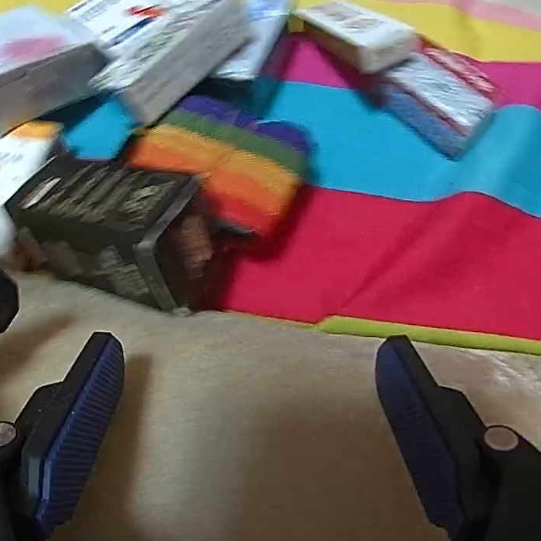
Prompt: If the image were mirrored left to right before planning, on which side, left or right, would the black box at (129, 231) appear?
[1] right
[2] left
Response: [1] right

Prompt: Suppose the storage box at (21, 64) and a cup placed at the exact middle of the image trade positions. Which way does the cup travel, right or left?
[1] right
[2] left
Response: [2] left

